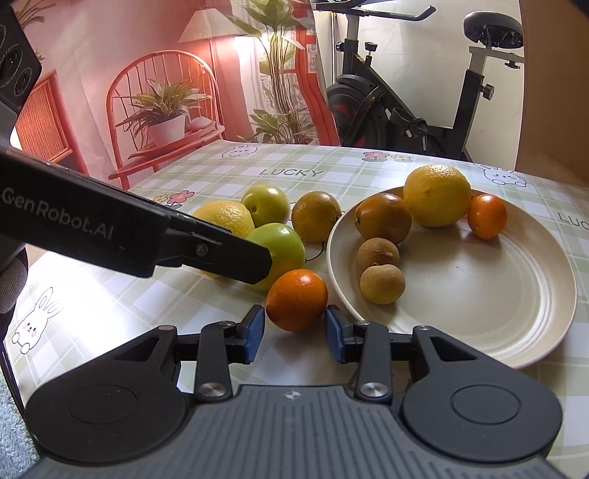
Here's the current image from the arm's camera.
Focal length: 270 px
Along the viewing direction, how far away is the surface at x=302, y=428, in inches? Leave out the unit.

1.7

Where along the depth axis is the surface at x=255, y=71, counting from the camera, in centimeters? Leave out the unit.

90.2

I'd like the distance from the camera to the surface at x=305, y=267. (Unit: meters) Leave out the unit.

0.212

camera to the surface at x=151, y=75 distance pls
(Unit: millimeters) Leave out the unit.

669

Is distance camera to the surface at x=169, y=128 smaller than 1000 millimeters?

Yes

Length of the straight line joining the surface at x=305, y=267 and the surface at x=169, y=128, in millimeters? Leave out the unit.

824

